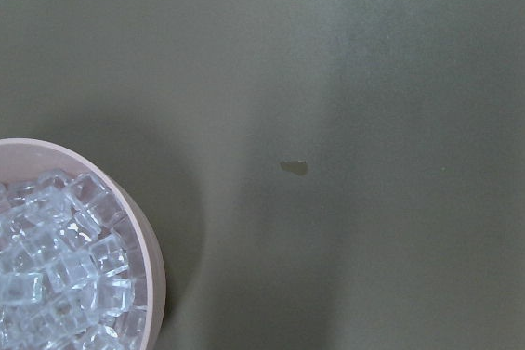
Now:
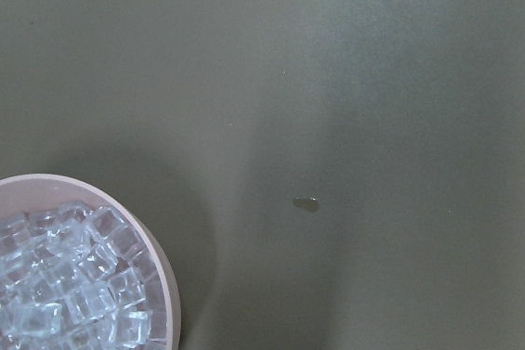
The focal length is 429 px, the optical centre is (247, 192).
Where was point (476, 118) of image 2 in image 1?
[469, 71]
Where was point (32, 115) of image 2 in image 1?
[13, 87]
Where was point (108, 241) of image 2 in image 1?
[89, 209]
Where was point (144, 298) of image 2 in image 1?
[127, 265]
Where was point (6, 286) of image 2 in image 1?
out of view
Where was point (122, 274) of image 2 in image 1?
[103, 242]
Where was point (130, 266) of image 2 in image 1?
[112, 234]
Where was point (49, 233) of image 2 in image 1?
[28, 202]
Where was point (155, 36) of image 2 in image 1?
[135, 0]
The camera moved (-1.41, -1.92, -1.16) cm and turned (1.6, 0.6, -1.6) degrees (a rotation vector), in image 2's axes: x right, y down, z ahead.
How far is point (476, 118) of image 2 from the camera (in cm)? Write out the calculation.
Match in image 1: (469, 71)
Lens distortion: small
With the camera's turn undone = (469, 71) rotated by (-1.6, -0.6, 1.6) degrees = (465, 91)
Parallax in y = 91 − 118 = -27 px
Pixels from centre = 91 − 192 = -101 px
Depth = (focal length × move down − pixels from centre × move ahead) / parallax = (429 × (-1.92) − (-101) × (-1.16)) / (-27) = (-823.68 − 117.16) / (-27) = -940.84 / (-27) = 34.8 cm
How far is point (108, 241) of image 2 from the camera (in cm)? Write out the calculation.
Match in image 1: (89, 209)
Lens distortion: small
With the camera's turn undone = (89, 209) rotated by (-1.6, -0.6, 1.6) degrees = (83, 217)
Parallax in x = 83 − 108 = -25 px
Pixels from centre = 83 − 247 = -164 px
Depth = (focal length × move right − pixels from centre × move ahead) / parallax = (429 × (-1.41) − (-164) × (-1.16)) / (-25) = (-604.89 − 190.24) / (-25) = -795.13 / (-25) = 31.8 cm
